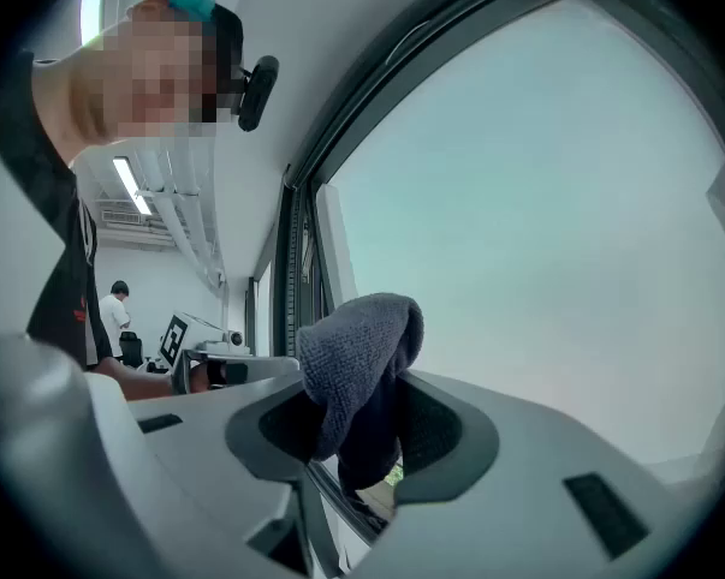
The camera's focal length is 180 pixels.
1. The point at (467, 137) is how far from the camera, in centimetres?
19.8
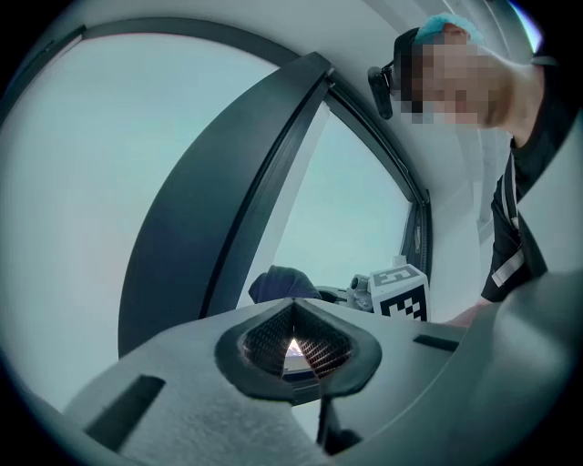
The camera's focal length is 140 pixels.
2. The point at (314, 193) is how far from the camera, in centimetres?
39.8
